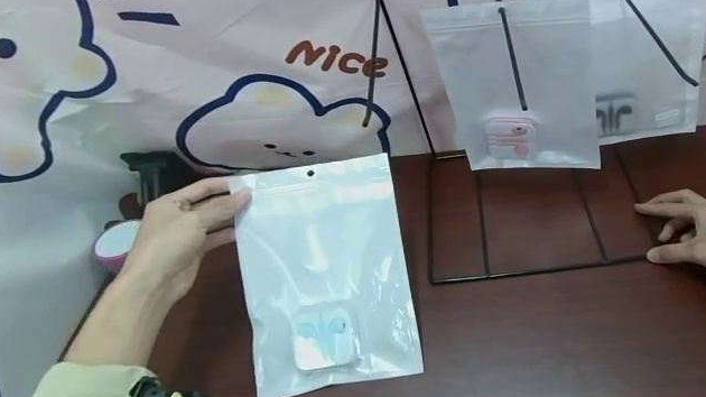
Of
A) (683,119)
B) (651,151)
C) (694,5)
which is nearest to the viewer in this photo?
(694,5)

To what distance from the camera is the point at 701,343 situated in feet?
1.541

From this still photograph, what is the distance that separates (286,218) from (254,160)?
0.208 metres

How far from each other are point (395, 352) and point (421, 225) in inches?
6.70

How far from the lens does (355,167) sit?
559mm

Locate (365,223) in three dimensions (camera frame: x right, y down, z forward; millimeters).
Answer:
(13, 27, 551)

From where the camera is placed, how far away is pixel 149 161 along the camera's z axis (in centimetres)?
71.6

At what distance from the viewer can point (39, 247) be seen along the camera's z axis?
0.644 meters

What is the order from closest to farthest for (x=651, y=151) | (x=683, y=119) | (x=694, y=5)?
(x=694, y=5) → (x=683, y=119) → (x=651, y=151)

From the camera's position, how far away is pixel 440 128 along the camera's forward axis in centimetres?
70.9

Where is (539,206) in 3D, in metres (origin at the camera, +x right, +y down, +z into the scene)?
(0.221, 0.014, 0.626)

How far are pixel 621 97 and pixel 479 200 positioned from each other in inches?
8.83

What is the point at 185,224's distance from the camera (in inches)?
20.96

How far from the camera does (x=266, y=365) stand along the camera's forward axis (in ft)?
1.868

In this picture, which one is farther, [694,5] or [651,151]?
[651,151]

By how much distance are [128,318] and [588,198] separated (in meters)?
0.473

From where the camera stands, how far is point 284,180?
57.8cm

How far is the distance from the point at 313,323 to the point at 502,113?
0.298 metres

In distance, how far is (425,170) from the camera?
2.342 feet

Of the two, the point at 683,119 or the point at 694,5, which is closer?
the point at 694,5

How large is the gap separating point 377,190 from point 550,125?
20.1 centimetres

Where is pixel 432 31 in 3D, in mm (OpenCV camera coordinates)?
(73, -179, 500)
